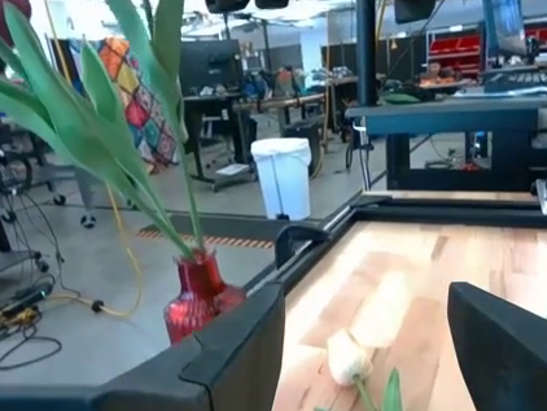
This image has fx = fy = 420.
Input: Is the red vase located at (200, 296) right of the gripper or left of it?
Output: left
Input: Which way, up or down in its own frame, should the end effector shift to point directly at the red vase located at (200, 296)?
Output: down
